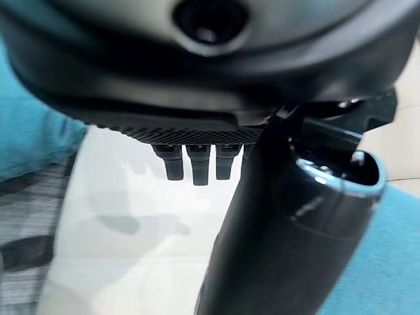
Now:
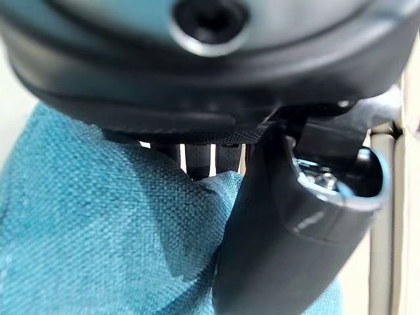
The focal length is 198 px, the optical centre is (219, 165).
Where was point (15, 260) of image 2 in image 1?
out of view
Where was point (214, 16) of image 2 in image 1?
on the gripper
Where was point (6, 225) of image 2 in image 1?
out of view
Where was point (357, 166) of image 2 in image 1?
on the gripper
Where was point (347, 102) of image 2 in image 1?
on the gripper
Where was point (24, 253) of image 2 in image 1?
out of view
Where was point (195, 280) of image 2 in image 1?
out of view
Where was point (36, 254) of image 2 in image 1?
out of view
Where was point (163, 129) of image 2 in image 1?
on the gripper
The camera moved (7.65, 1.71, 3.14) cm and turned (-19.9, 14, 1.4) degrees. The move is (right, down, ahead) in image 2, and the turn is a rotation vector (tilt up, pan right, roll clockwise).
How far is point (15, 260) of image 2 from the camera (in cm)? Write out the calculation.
Same point in image 1: out of view, so can't triangulate
Depth by eye: about 6.0 cm
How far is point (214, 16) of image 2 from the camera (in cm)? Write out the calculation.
Same point in image 1: it moves with the camera, so can't triangulate
Depth by eye: about 4.2 cm
